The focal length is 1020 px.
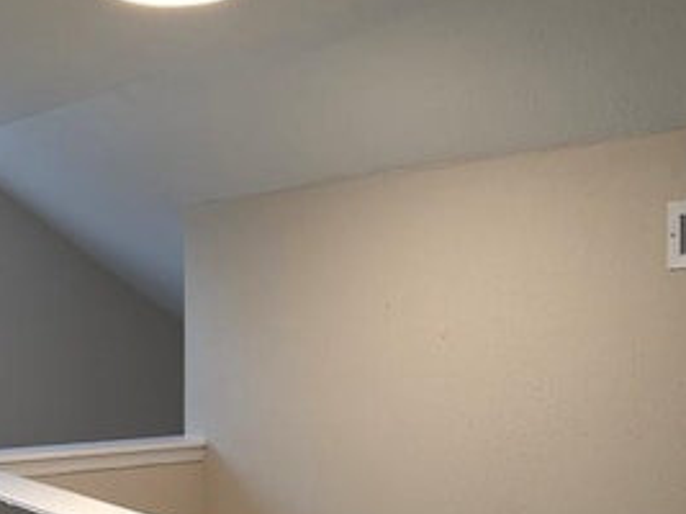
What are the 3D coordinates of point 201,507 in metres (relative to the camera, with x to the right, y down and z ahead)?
(-0.54, 0.97, 3.85)

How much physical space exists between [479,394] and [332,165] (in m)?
0.88

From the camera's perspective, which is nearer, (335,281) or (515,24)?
(515,24)

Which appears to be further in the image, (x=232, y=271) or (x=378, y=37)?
(x=232, y=271)

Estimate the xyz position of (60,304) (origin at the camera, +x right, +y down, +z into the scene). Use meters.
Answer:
(-1.36, 0.23, 4.83)

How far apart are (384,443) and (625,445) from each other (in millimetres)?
851

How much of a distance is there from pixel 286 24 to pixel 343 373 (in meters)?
1.23

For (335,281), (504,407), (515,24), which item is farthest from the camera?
(335,281)

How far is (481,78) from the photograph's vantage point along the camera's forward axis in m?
2.67

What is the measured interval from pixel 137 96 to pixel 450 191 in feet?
3.51

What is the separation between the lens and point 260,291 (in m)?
3.72

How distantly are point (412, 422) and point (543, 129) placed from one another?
38.1 inches

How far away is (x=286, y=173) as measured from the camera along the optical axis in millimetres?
3499

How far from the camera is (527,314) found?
2874 millimetres

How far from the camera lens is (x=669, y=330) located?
101 inches

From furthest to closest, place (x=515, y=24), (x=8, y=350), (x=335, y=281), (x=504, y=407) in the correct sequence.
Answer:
(x=8, y=350) → (x=335, y=281) → (x=504, y=407) → (x=515, y=24)

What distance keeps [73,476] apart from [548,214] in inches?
69.4

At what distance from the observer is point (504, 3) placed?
240cm

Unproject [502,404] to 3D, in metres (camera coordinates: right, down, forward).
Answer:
(0.44, 0.42, 2.93)

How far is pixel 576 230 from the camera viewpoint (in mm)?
2772

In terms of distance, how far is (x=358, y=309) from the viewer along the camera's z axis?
3356mm

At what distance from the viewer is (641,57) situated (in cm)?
239

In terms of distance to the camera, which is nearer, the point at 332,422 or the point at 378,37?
the point at 378,37
